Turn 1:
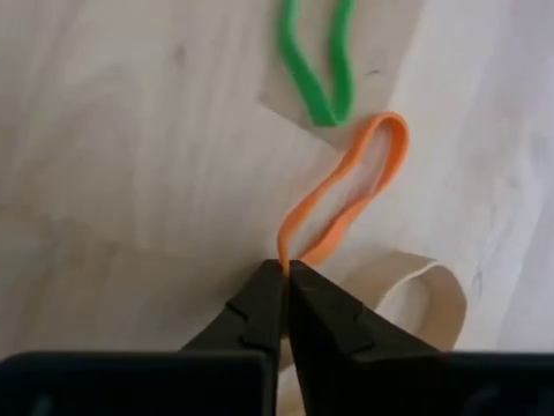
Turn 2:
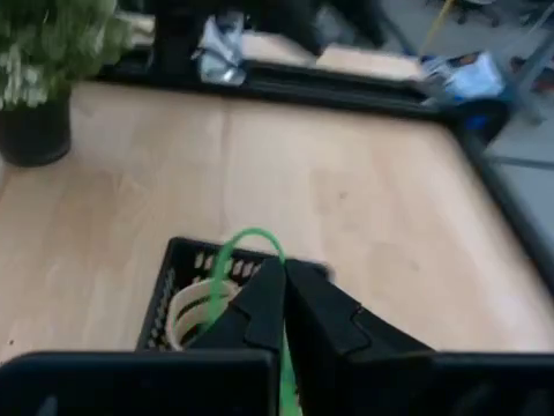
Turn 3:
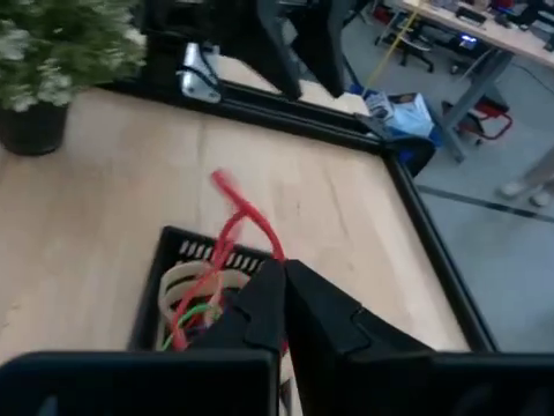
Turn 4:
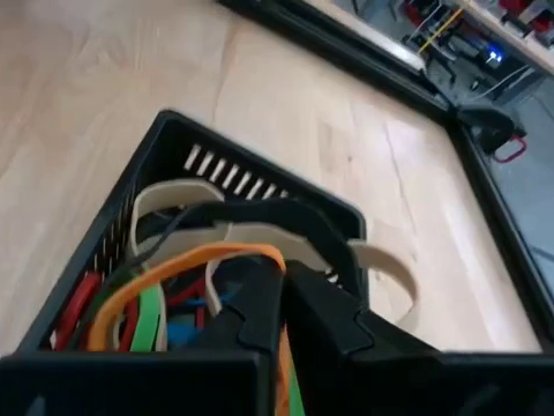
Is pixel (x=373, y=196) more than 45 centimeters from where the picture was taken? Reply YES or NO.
NO

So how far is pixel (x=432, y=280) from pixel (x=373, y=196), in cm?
8

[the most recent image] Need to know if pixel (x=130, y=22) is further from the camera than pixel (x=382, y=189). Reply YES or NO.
NO

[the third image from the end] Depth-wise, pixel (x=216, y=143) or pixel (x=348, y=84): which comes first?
pixel (x=216, y=143)

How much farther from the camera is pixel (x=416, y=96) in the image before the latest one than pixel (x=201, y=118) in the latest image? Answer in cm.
217

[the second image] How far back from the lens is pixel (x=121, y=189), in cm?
33

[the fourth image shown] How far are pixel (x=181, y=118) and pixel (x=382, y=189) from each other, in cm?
22

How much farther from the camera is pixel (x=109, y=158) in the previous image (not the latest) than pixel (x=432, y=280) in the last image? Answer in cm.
10

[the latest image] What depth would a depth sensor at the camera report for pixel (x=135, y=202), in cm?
14

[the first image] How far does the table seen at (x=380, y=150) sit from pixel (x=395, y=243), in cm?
4

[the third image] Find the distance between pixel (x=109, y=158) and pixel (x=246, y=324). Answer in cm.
38

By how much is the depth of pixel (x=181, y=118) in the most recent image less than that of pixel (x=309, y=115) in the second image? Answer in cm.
31

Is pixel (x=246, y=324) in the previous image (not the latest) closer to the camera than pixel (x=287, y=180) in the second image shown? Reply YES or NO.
YES

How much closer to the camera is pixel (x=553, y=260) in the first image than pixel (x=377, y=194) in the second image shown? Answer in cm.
16

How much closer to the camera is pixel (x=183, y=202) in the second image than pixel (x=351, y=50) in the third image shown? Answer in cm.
318

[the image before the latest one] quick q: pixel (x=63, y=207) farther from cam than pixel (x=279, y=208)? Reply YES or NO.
NO

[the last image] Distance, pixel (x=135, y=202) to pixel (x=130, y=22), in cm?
20

